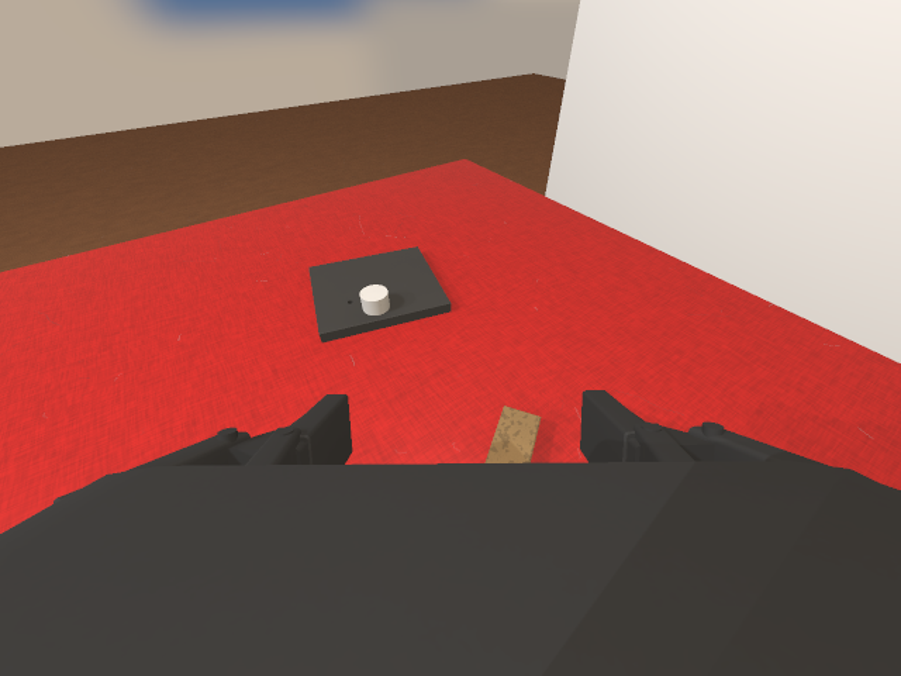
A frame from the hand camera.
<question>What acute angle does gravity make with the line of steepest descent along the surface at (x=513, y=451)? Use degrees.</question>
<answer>90 degrees.</answer>
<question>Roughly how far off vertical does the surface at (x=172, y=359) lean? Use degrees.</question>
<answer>90 degrees.</answer>
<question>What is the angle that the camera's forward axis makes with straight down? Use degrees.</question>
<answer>46 degrees.</answer>
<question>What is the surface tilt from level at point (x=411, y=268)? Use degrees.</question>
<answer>0 degrees.</answer>
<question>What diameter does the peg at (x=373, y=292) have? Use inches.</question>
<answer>1 in.</answer>
